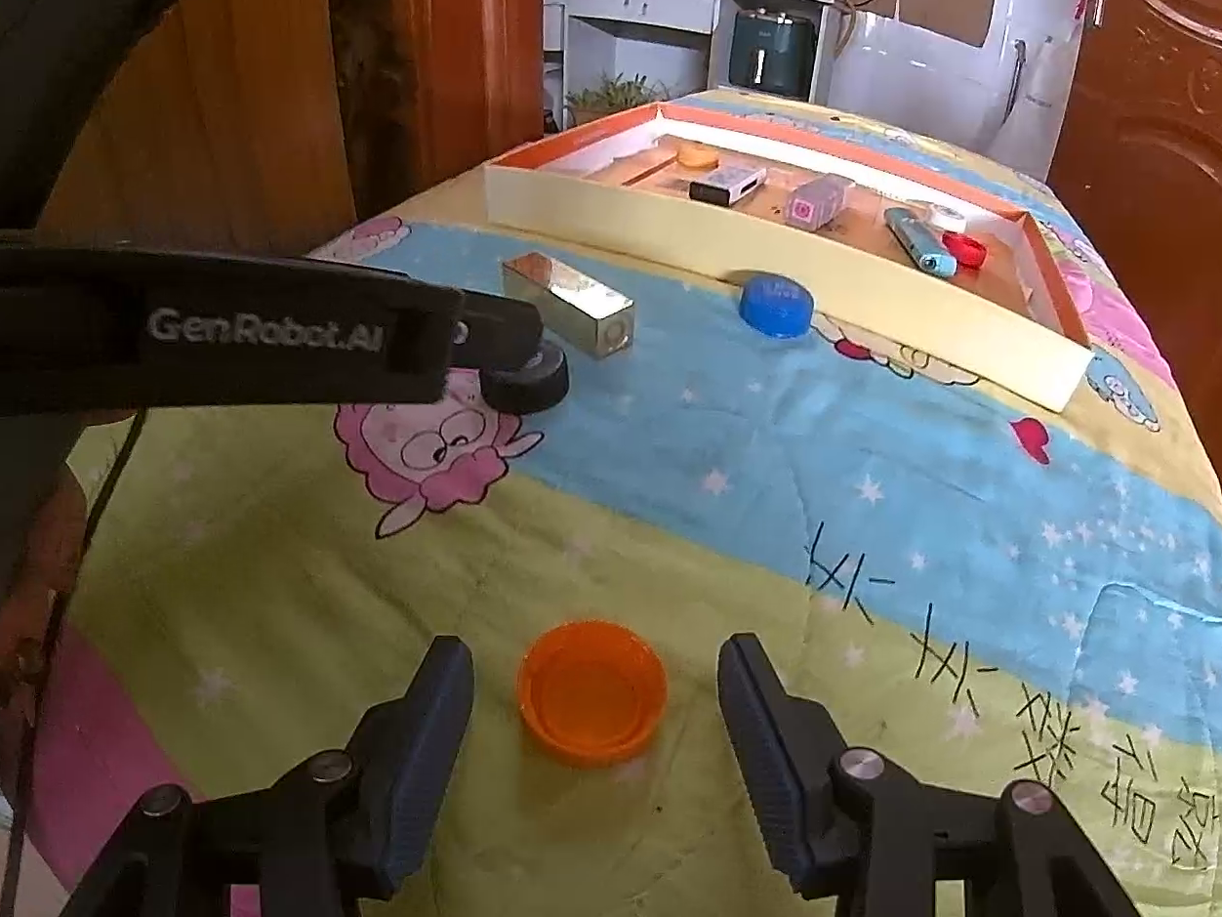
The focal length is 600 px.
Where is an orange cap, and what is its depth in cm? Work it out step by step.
Position in the image: (592, 691)
Endpoints: (515, 693), (668, 693)
Size in the image = 668 − 515 = 153 px
Physical size ≈ 3.1 cm
Distance = focal length × physical size / size in the image = 600 × 3.1 / 153 = 12.2 cm
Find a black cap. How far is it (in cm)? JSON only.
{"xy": [531, 389], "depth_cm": 18.6}
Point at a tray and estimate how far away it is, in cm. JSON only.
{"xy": [802, 271], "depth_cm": 23.2}
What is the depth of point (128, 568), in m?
0.141
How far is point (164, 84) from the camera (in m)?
0.170
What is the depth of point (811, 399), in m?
0.199
